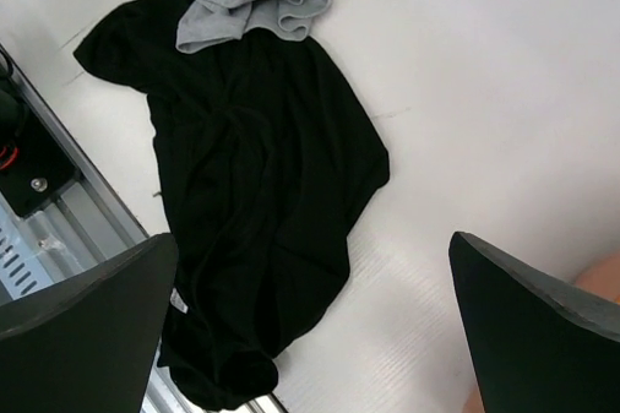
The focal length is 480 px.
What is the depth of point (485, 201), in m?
0.41
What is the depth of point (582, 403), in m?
0.08
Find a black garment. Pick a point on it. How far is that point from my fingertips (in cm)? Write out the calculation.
Where the fingertips would meet: at (310, 248), depth ≈ 14.9 cm
Black garment: at (271, 153), depth ≈ 38.7 cm
Forward = object depth - fingertip depth = 38.7 - 14.9 = 23.8 cm
Right of the fingertips ≈ -3.4 cm
Down from the fingertips ≈ -4.8 cm
Straight-line distance = √(forward² + right² + down²) = √(23.8² + (-3.4)² + (-4.8)²) = 24.5 cm
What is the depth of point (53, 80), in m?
0.48
